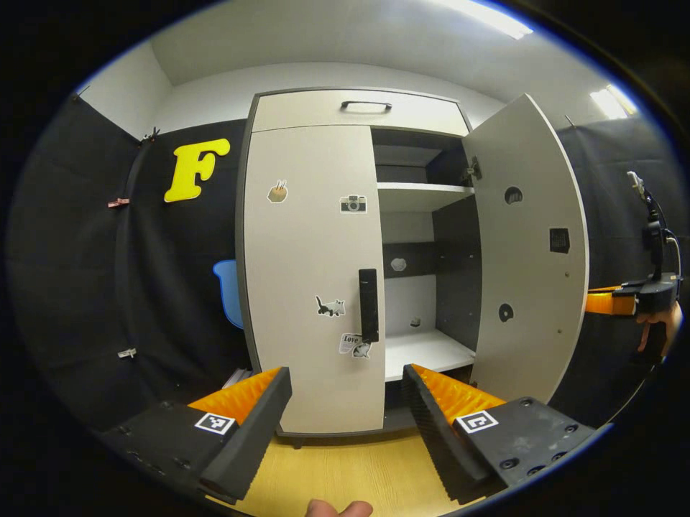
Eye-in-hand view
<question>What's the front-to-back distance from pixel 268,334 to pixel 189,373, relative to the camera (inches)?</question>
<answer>12.5 in</answer>
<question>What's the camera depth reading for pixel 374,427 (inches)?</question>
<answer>17.1 in</answer>
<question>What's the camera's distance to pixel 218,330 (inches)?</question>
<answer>30.0 in</answer>
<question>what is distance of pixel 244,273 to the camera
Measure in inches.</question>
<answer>15.8 in</answer>
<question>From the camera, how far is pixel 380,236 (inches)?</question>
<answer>16.7 in</answer>
